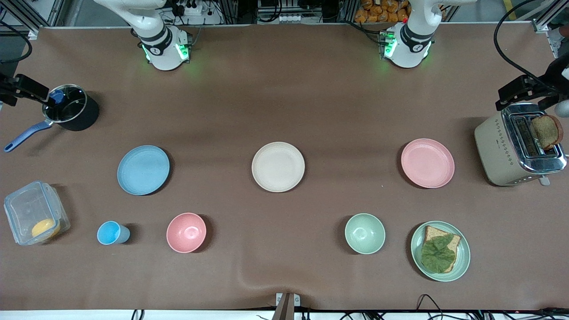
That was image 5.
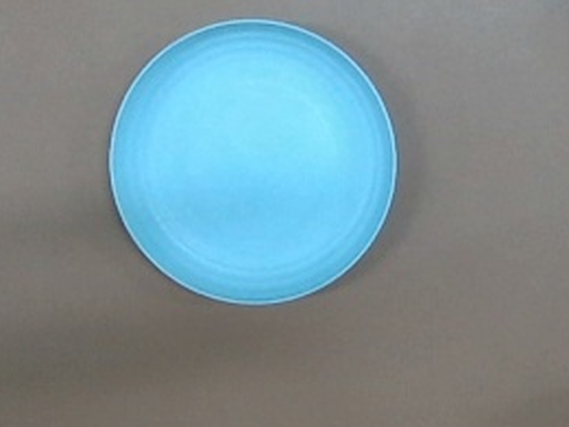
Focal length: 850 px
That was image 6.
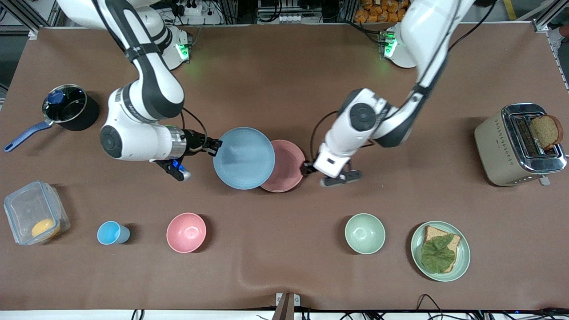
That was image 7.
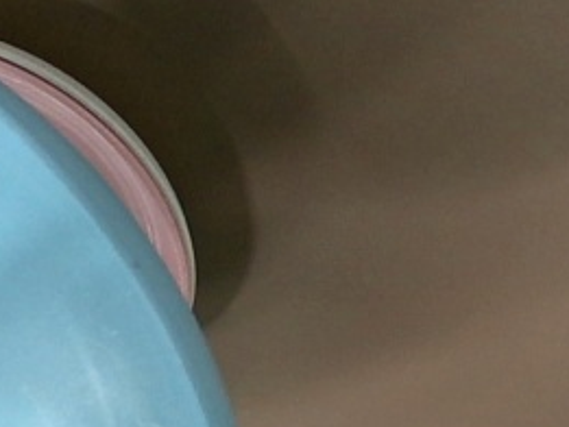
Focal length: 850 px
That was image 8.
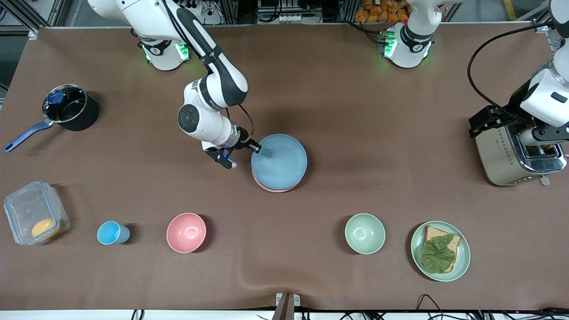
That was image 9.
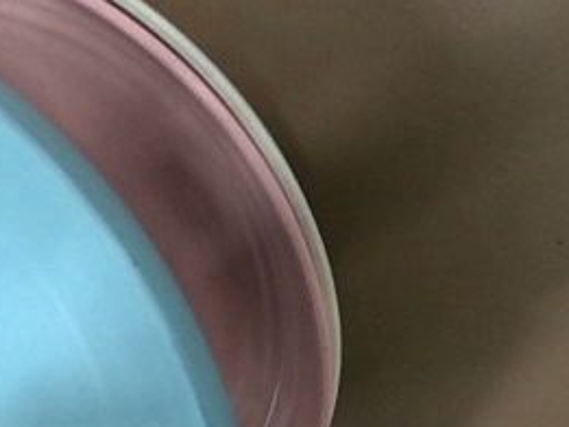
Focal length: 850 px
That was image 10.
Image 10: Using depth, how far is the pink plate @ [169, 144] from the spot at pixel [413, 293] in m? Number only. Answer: 0.071
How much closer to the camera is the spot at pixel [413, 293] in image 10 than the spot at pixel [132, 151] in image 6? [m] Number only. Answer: 0.395
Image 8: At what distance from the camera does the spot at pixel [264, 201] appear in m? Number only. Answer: 0.348
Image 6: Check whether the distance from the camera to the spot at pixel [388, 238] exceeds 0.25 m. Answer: Yes.
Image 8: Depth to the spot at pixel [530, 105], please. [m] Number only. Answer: 0.304
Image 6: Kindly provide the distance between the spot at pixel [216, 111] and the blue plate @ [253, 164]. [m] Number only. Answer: 0.046
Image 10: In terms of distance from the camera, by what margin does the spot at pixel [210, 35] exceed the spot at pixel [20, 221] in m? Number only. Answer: 0.030
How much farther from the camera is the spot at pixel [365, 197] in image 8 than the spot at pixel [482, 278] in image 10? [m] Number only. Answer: 0.137
